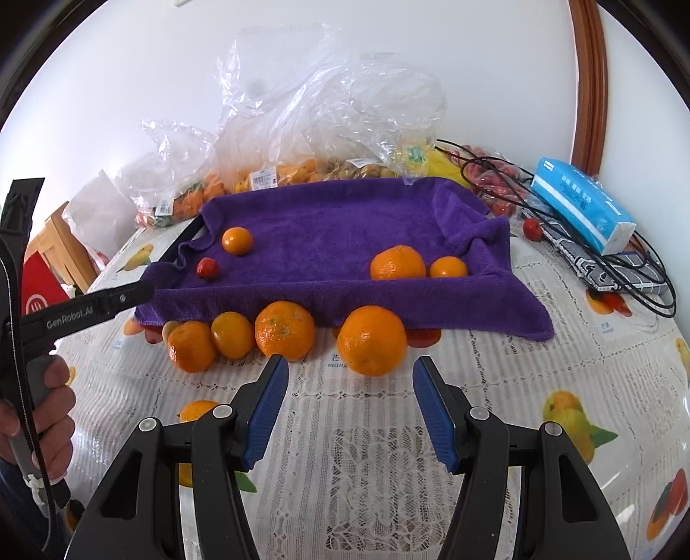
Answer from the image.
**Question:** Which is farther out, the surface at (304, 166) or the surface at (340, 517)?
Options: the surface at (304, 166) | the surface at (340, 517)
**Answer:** the surface at (304, 166)

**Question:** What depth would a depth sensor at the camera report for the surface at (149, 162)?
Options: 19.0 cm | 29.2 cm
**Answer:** 29.2 cm

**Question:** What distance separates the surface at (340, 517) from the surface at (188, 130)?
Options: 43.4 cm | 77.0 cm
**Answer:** 43.4 cm

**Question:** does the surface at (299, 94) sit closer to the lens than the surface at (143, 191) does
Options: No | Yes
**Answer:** Yes

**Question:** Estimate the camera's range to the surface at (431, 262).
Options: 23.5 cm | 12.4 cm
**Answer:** 23.5 cm

